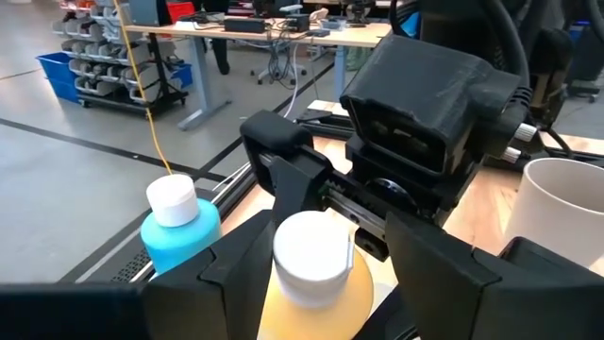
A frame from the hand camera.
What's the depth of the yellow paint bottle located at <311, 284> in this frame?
Looks like 0.1 m.
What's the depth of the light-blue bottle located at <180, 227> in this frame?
Looks like 0.2 m.
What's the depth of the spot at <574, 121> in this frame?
Looks like 2.6 m.
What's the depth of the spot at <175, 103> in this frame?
Looks like 2.9 m.
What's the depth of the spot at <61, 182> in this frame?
Looks like 1.8 m.
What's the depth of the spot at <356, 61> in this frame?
Looks like 3.5 m.
